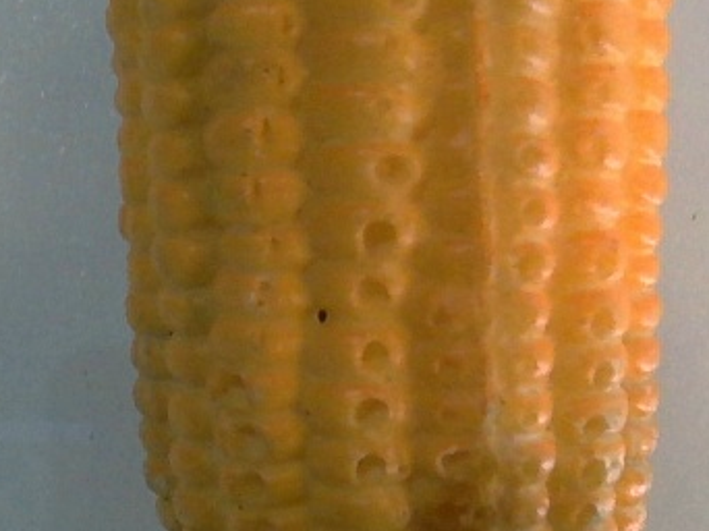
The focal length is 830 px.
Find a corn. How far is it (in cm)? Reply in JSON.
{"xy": [388, 30], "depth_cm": 5.7}
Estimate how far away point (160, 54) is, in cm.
6.2
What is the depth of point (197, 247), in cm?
6.2
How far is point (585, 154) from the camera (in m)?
0.061
